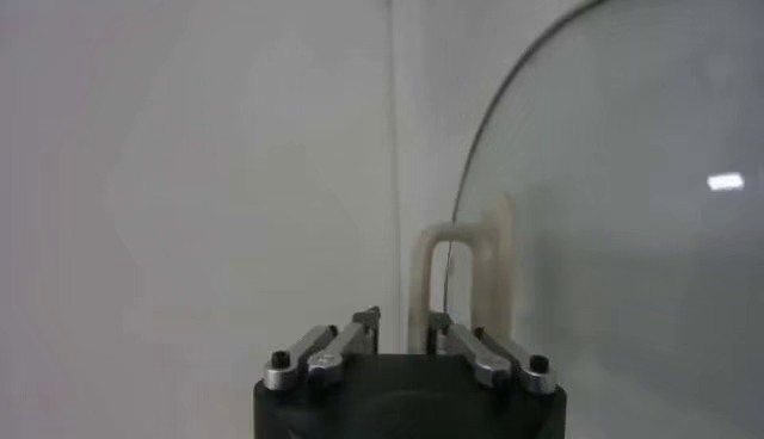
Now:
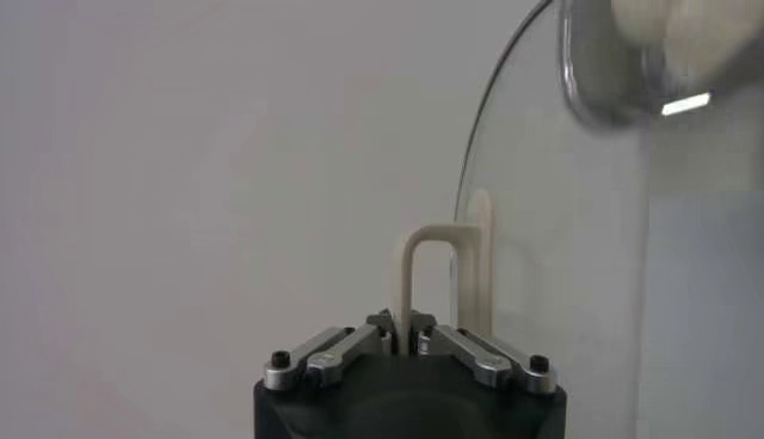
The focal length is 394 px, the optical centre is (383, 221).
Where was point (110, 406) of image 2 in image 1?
out of view
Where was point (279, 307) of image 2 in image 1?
[11, 216]
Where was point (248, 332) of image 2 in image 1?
out of view
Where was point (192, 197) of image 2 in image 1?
out of view
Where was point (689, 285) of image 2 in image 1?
[407, 130]
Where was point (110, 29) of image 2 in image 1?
out of view
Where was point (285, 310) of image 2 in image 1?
[20, 218]
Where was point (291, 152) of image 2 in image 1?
[0, 44]
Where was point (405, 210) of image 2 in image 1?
[146, 100]
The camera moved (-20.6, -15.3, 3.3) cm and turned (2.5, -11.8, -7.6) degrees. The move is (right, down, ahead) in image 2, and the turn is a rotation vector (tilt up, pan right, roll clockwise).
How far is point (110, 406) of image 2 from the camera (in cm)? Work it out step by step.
Same point in image 1: out of view, so can't triangulate
Depth ≈ 52.3 cm
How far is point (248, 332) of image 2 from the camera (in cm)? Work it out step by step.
Same point in image 1: out of view, so can't triangulate
Depth ≈ 52.8 cm
